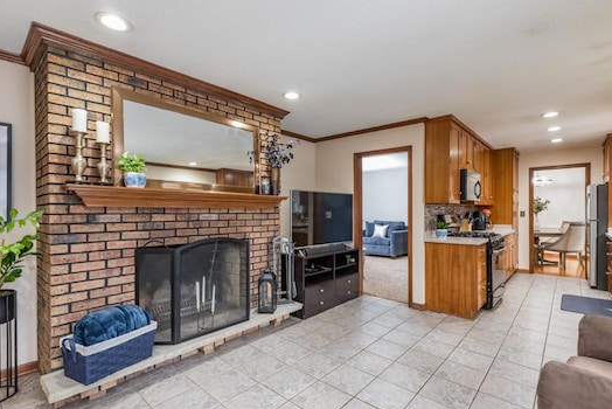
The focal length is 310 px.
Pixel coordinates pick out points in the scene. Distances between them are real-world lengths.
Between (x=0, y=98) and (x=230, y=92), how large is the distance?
169 cm

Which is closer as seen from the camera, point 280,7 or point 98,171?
point 280,7

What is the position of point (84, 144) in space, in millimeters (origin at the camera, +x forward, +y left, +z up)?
(2296, 1577, 426)

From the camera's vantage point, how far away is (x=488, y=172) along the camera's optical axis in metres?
5.49

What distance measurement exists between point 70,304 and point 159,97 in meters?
1.70

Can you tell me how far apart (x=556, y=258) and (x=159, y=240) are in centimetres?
912

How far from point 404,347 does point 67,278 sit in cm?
272

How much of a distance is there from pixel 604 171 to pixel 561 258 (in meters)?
2.13

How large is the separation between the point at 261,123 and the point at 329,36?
1551 millimetres

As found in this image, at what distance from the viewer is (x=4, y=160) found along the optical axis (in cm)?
232

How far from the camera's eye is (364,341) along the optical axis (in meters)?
2.92

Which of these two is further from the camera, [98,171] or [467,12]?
[98,171]

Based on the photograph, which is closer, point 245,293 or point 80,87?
point 80,87

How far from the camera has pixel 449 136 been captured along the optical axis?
3.72 m

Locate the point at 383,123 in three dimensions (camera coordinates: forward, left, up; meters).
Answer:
(4.13, -1.03, 1.07)

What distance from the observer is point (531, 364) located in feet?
8.05

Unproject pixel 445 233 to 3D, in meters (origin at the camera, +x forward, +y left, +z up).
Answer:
(3.92, -1.78, -0.37)

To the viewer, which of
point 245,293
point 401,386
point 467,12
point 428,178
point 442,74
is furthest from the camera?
point 428,178

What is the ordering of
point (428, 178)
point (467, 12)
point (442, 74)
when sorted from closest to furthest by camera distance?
point (467, 12) < point (442, 74) < point (428, 178)

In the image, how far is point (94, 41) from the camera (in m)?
2.22

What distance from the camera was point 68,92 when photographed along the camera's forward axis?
2.23 m

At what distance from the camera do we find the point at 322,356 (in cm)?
263

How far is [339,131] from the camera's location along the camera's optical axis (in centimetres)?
456
